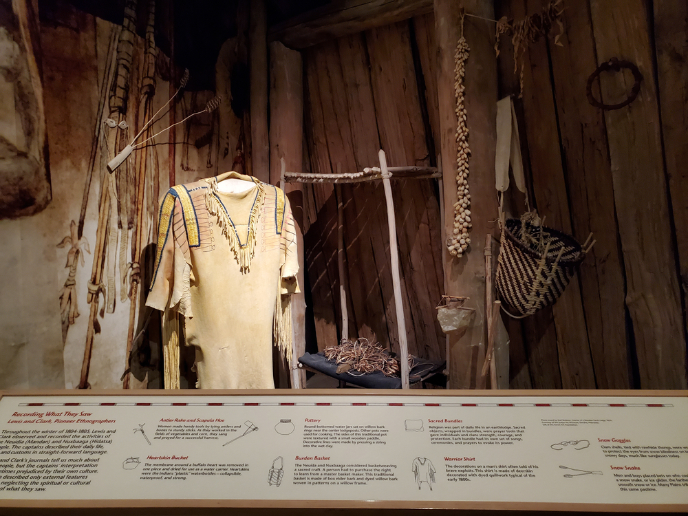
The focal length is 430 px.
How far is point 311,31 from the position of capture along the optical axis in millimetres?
2309

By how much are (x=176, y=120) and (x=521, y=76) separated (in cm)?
153

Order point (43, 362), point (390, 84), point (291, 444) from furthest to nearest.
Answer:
point (390, 84)
point (43, 362)
point (291, 444)

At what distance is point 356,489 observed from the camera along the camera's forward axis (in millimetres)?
858

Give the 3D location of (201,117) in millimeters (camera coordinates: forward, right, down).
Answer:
(2172, -721, -710)

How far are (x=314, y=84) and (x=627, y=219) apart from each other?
1735 mm

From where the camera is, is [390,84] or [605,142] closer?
[605,142]

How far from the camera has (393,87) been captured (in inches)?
89.0

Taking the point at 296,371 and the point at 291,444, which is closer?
the point at 291,444

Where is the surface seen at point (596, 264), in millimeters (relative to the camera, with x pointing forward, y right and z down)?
(1755, 1028, 27)

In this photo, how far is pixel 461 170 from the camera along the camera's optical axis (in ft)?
5.63

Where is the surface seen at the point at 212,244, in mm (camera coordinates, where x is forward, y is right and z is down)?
(1603, -488, -50)

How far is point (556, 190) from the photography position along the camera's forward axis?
1.83 metres

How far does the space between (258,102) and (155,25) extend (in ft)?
2.03

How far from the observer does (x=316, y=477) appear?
880 mm

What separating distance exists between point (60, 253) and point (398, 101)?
169 centimetres

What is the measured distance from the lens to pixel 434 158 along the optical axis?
7.25 feet

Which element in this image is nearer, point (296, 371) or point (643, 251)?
point (643, 251)

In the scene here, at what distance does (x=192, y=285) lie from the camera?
1619 millimetres

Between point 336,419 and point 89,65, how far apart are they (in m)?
1.64

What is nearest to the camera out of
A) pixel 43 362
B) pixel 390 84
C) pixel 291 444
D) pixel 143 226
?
pixel 291 444

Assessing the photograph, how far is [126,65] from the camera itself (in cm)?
181

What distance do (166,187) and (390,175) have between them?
103cm
